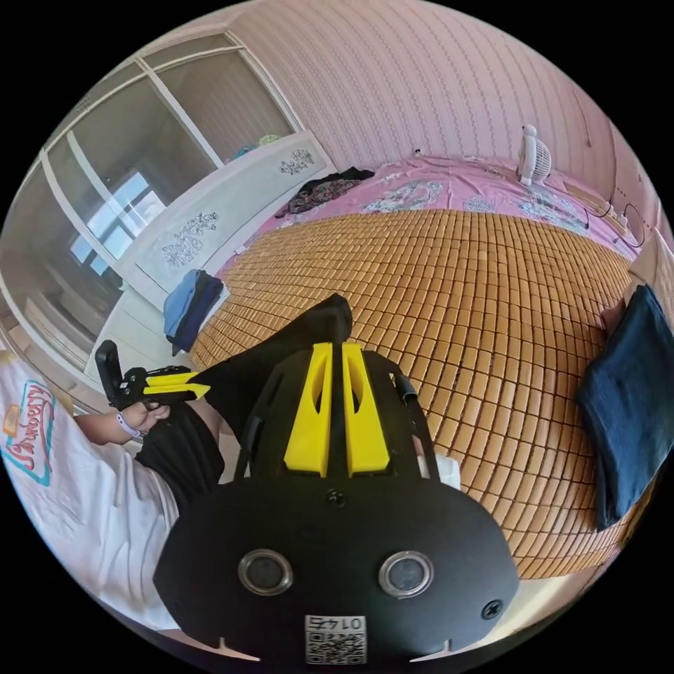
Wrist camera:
From the viewpoint of this photo, the point at (279, 243) is 77.6cm away.
From the viewpoint of this photo, the point at (446, 453) is 19.4cm away.
From the viewpoint of this photo, the point at (465, 226) is 38.7cm away.
From the viewpoint of this photo, the point at (326, 268) is 50.5cm away.
From the viewpoint of this photo, the point at (497, 375) is 21.0cm away.
From the viewpoint of this photo, the point at (220, 354) is 49.6cm away.
By my estimate, the point at (246, 293) is 62.5cm from the camera.
The distance from the point at (326, 268) to the point at (465, 226) is 39.0cm.
